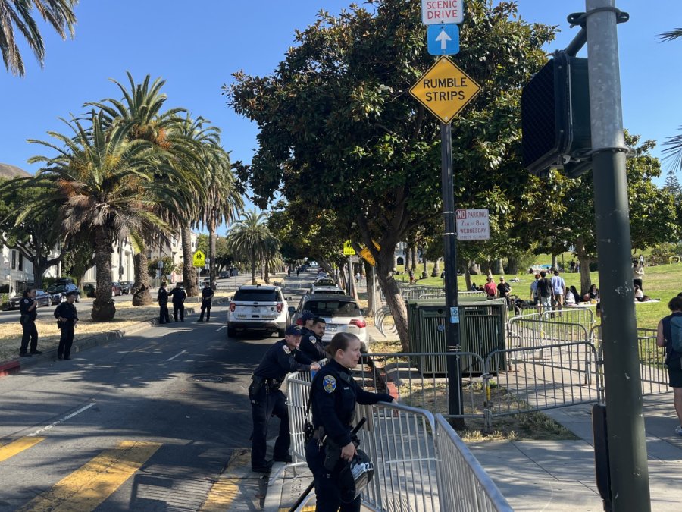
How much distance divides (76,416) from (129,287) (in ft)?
204

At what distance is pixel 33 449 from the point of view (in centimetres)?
735

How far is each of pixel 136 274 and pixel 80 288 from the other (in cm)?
3091

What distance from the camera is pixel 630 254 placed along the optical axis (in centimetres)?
319

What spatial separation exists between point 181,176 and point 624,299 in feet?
86.5

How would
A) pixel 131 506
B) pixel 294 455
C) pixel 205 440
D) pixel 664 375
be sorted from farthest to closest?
1. pixel 664 375
2. pixel 205 440
3. pixel 294 455
4. pixel 131 506

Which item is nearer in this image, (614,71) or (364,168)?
(614,71)

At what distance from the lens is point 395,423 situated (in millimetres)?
5997

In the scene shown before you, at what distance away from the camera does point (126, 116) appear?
31674 mm

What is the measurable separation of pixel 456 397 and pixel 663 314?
14333 millimetres

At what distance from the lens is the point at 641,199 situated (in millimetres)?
28950

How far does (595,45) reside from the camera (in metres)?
3.53

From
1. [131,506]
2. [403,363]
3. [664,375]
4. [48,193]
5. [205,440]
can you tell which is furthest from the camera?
[48,193]

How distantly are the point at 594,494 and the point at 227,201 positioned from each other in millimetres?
38681

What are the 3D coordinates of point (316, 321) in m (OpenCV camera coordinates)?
(-0.32, 0.85, 7.97)

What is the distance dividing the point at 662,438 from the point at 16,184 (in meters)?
28.5

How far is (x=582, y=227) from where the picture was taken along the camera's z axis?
93.1 feet

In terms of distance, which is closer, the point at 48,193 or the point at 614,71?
the point at 614,71

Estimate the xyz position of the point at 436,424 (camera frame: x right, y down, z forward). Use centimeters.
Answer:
(65, 115, 429)

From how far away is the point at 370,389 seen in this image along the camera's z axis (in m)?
9.84

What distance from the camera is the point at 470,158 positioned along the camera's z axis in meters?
12.0

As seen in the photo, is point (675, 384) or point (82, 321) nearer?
point (675, 384)

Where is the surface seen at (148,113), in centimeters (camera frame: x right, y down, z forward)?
(-986, -731, 3135)
